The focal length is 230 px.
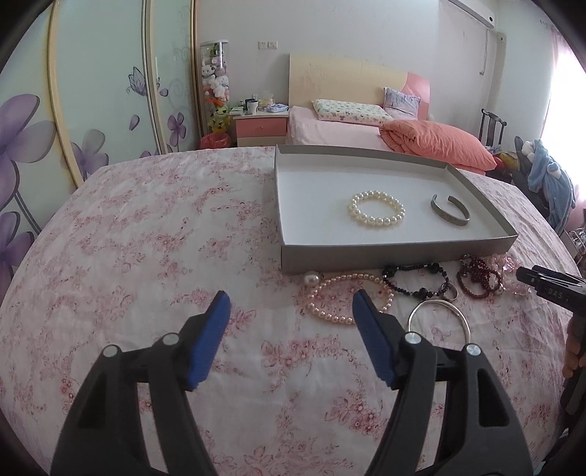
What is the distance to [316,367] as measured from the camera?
0.134m

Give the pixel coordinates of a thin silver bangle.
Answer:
[439,311]

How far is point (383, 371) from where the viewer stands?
6.8 centimetres

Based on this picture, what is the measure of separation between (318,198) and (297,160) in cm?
8.9

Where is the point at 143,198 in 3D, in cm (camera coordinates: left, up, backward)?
(21.6, 5.9, -27.2)

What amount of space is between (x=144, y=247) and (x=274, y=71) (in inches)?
84.87

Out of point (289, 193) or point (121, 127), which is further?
point (121, 127)

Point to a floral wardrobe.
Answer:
(91, 91)

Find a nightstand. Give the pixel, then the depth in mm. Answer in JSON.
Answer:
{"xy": [260, 124], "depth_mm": 1727}

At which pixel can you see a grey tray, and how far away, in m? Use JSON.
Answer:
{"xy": [396, 252], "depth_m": 0.180}

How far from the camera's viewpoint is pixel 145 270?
7.20 inches

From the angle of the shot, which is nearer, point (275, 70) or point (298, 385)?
point (298, 385)

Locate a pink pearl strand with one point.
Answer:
(344,298)

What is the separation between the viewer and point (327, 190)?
0.286 meters

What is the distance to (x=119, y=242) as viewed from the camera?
20.7 cm

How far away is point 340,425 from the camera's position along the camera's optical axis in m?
0.103

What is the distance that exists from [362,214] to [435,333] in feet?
0.486

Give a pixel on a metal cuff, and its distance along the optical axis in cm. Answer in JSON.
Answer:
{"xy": [449, 210], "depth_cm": 27.5}

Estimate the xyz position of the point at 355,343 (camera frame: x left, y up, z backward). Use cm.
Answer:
(-4.6, -7.6, -14.7)

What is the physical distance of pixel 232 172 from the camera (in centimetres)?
32.1

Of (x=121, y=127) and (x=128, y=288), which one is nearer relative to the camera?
(x=128, y=288)

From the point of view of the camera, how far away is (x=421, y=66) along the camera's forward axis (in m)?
1.565

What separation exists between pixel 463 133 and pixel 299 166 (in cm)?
143.6
